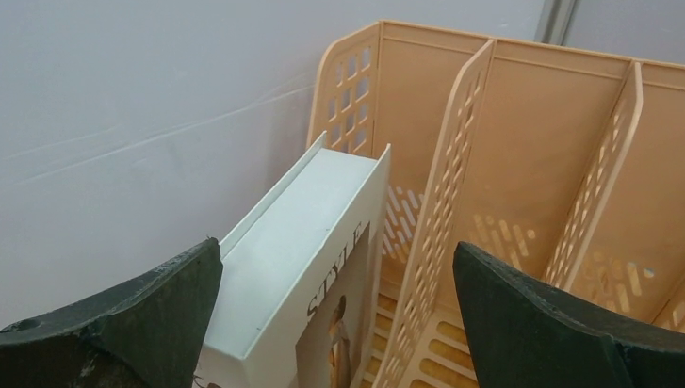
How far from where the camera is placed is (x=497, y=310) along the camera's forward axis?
0.108m

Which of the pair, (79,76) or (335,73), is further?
(335,73)

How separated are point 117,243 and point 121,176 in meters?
0.043

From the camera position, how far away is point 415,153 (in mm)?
331

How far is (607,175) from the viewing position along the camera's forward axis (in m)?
0.197

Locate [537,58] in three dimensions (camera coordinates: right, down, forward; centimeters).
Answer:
(12.1, -8.4, 25.4)

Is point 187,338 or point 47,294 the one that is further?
point 47,294

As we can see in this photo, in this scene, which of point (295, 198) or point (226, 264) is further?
point (295, 198)

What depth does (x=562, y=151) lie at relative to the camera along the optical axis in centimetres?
27.7

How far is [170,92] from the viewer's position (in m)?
0.227

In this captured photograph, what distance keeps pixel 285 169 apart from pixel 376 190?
0.106 m

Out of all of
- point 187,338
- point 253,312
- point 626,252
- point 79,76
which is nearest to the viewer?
point 187,338

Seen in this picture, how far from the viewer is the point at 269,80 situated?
271mm

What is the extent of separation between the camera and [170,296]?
10.3cm

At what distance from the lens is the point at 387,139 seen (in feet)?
1.095

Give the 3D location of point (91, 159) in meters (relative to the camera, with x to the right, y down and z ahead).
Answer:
(-0.132, -0.018, 0.212)

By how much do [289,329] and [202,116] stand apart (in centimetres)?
14.7

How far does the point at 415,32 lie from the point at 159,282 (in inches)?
9.71

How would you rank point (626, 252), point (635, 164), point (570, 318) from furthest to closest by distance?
point (626, 252) → point (635, 164) → point (570, 318)

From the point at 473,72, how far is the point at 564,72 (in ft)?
0.215

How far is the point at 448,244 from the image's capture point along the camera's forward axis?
35.6 cm

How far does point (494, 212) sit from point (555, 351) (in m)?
0.262

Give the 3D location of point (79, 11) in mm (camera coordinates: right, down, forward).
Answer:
(-119, -82, 183)
